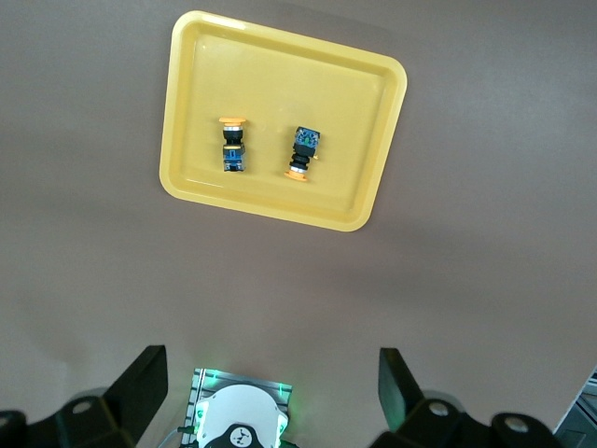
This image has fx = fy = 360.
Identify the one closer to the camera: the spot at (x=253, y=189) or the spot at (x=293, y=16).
spot at (x=293, y=16)
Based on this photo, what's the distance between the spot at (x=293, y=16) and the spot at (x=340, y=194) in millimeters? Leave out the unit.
270
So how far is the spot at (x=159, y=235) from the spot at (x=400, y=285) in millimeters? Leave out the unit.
429
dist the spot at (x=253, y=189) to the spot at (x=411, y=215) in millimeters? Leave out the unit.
267
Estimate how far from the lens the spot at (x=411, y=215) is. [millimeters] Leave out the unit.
605
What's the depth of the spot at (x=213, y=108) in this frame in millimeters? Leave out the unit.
545
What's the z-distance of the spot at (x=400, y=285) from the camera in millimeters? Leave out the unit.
648
